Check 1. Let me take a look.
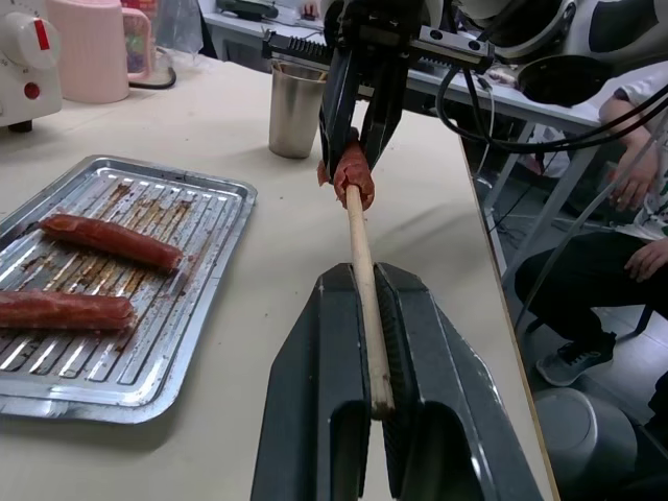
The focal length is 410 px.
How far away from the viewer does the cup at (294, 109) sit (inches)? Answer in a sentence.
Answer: The image puts the cup at (294, 109) at a depth of 16.9 inches.
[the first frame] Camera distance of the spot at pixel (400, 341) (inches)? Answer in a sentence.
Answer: Relative to the camera, the spot at pixel (400, 341) sits at a depth of 2.7 inches.
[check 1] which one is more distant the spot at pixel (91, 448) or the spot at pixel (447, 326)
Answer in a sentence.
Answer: In terms of distance to the camera, between the spot at pixel (91, 448) and the spot at pixel (447, 326) the larger belongs to the spot at pixel (91, 448).
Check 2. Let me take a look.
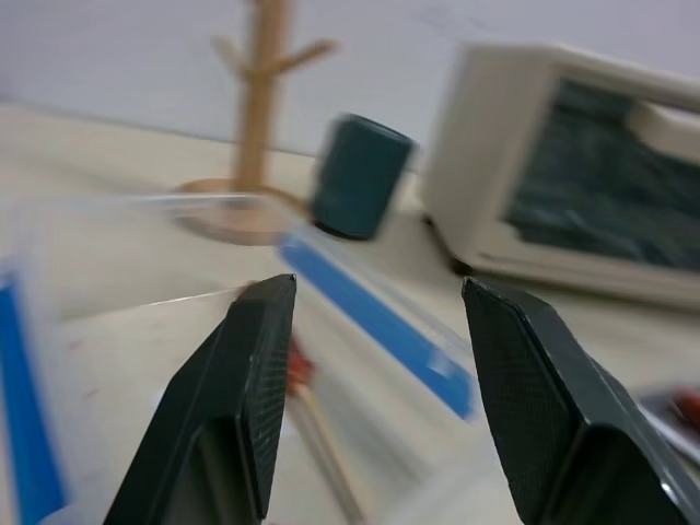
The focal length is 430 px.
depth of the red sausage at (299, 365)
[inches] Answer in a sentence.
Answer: The range from the camera to the red sausage at (299, 365) is 9.0 inches.
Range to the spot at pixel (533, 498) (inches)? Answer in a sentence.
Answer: Along the camera's viewing axis, the spot at pixel (533, 498) is 2.7 inches out.
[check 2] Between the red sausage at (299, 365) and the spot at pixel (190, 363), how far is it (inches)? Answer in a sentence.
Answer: The segment joining the spot at pixel (190, 363) and the red sausage at (299, 365) has a length of 6.5 inches.
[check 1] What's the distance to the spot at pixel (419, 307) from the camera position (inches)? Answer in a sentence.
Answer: The spot at pixel (419, 307) lies at roughly 2.9 inches from the camera.
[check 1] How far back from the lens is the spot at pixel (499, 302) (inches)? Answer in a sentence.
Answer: The scene depth at the spot at pixel (499, 302) is 12.4 inches.
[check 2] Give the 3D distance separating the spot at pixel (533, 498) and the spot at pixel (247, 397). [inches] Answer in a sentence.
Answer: A straight line from the spot at pixel (533, 498) to the spot at pixel (247, 397) would be 1.9 inches long.
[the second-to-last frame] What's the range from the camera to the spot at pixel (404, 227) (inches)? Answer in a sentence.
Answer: In camera coordinates, the spot at pixel (404, 227) has a depth of 15.0 inches.
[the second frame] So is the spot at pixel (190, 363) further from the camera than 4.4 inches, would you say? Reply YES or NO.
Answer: NO
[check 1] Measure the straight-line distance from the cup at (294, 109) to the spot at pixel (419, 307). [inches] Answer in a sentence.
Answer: The straight-line distance between the cup at (294, 109) and the spot at pixel (419, 307) is 15.5 inches.
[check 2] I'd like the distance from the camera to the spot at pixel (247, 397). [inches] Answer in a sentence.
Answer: Measured from the camera, the spot at pixel (247, 397) is 2.5 inches away.
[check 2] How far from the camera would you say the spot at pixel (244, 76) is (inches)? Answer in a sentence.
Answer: Seen from the camera, the spot at pixel (244, 76) lies at a depth of 13.8 inches.
